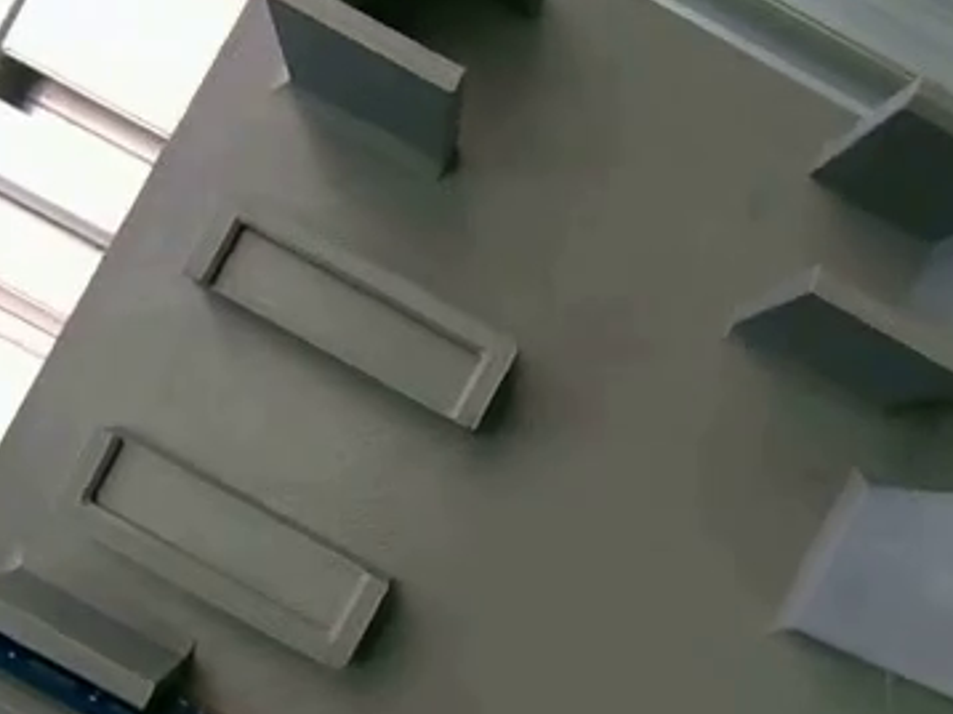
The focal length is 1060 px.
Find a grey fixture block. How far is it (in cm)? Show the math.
Position in the image: (344, 305)
Endpoints: (212, 233), (497, 388)
Apparent size = sqrt((497 - 212)**2 + (388 - 233)**2) = 324 px
Actual size ~ 5.6 cm
Distance = focal length * actual size / apparent size = 1060 * 5.6 / 324 = 18.3 cm
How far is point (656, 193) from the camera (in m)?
0.195
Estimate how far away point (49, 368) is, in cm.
19.3
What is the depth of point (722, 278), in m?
0.195
